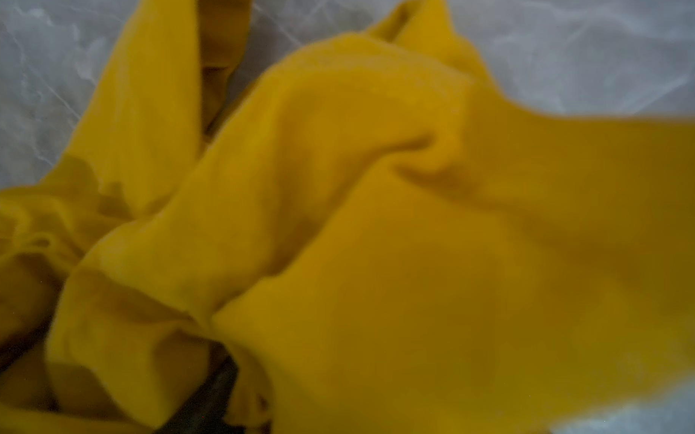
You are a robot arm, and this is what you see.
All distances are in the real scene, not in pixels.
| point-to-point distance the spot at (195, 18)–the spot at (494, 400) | 5.1 in |
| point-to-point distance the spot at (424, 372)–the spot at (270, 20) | 5.0 in |
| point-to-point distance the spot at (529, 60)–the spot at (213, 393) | 5.5 in |
